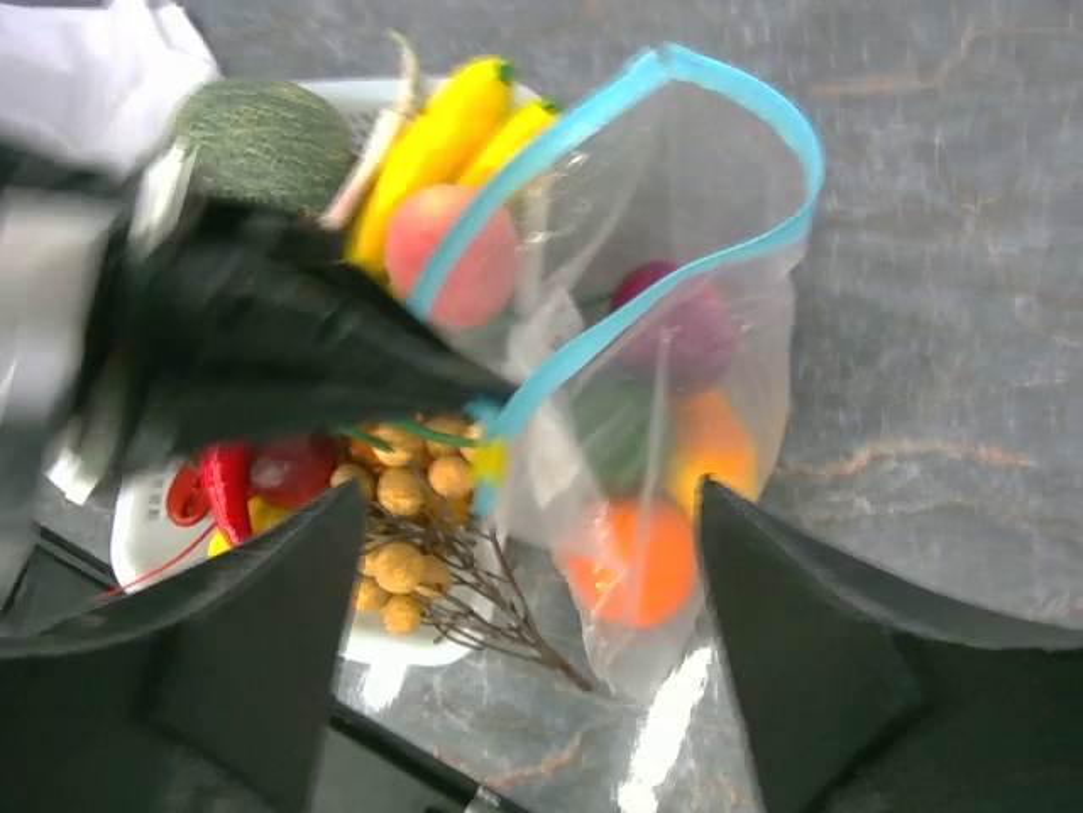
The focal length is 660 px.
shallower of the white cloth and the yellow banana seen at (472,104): The yellow banana
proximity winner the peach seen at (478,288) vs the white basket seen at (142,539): The peach
